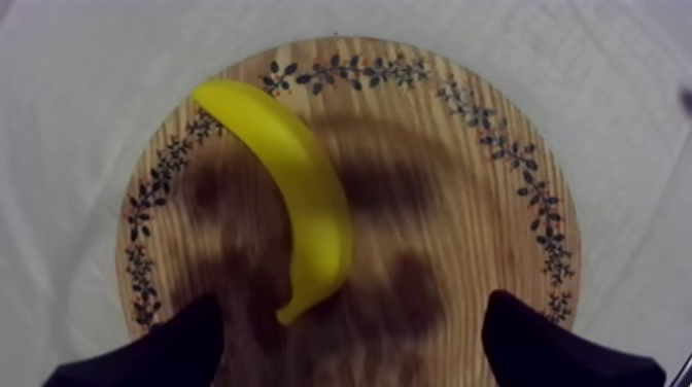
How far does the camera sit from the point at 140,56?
25.6 cm

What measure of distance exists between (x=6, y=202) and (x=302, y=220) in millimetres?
294

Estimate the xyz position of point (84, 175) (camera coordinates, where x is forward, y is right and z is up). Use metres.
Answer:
(0.265, -0.205, 0.017)

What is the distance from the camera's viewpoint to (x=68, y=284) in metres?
0.27

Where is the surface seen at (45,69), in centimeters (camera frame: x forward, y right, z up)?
(26.0, -26.0, 11.1)

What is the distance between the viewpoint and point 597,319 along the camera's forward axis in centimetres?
24.6

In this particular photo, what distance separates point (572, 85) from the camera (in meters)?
0.24

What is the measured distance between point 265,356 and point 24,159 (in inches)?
10.67

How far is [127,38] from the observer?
0.26 meters

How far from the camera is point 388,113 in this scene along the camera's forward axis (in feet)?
0.80

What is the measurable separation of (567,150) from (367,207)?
0.474 feet

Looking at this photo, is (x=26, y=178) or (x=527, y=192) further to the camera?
(x=26, y=178)

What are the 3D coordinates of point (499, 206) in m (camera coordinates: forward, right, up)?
(0.241, 0.098, -0.006)

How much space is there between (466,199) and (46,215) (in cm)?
33.2

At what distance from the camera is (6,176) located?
0.27 meters

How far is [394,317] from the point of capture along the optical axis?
0.25 metres

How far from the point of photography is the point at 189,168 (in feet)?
0.83

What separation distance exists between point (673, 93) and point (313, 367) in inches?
13.82

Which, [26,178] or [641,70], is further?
[26,178]

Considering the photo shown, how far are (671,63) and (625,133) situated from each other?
87mm
